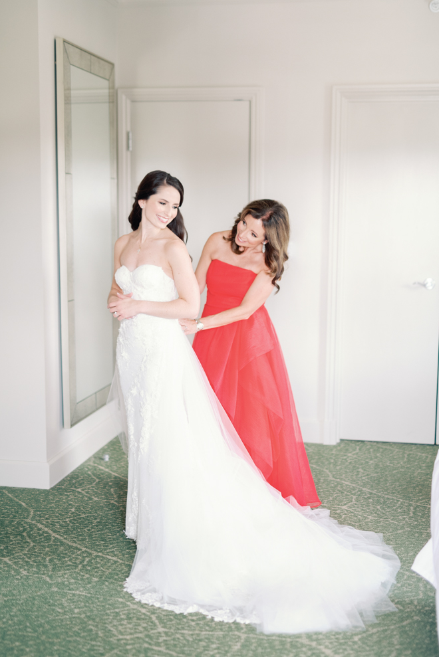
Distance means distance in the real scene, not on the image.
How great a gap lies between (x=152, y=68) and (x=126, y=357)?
2497 millimetres

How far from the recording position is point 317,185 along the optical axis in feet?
13.8

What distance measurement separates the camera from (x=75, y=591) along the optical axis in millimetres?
2437

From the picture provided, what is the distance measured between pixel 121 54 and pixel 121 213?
1.11m

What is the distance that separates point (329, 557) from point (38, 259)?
2140 mm

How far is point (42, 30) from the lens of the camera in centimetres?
322

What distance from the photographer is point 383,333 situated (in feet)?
14.1

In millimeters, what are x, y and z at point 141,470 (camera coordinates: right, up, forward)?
(-341, -621, 2656)

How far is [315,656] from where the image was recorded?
6.71ft

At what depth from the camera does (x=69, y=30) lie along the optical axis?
3.54m

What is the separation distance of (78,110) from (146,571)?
262cm

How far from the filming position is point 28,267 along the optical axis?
11.1 ft

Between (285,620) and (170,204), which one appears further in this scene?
(170,204)

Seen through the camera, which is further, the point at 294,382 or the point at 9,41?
the point at 294,382

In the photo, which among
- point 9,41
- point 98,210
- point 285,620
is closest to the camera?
point 285,620

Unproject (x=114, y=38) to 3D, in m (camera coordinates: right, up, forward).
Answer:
(-0.73, 2.02, 4.24)

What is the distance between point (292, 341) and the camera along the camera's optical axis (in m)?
4.36

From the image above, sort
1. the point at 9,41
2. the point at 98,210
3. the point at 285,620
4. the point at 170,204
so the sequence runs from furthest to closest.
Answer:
the point at 98,210 → the point at 9,41 → the point at 170,204 → the point at 285,620

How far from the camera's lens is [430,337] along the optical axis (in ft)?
14.0

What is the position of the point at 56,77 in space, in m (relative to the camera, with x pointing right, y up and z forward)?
(-0.90, 1.39, 3.37)

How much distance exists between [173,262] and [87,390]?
1.64 m

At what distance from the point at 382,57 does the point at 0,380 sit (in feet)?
10.5

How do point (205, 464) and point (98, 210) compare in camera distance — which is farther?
point (98, 210)
